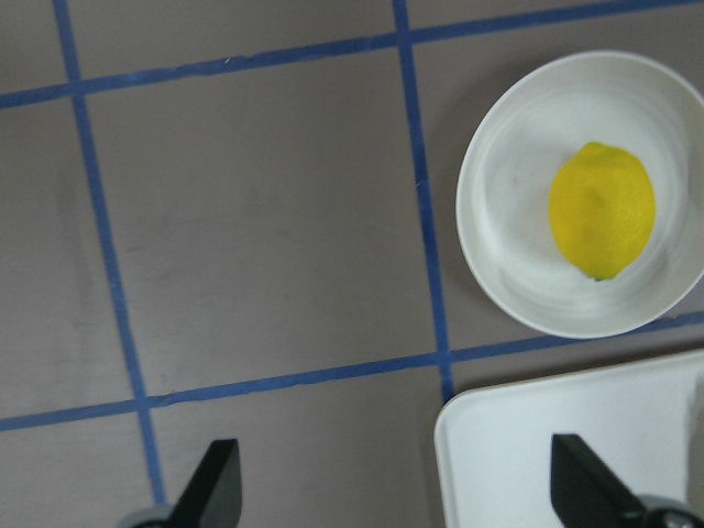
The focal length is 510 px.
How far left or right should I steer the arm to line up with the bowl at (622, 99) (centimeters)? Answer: 18.2 cm to the right.
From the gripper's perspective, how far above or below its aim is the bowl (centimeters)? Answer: 15.3 cm up.
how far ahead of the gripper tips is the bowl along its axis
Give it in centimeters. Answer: 22.9 cm.
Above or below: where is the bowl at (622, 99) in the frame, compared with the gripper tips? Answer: Above.
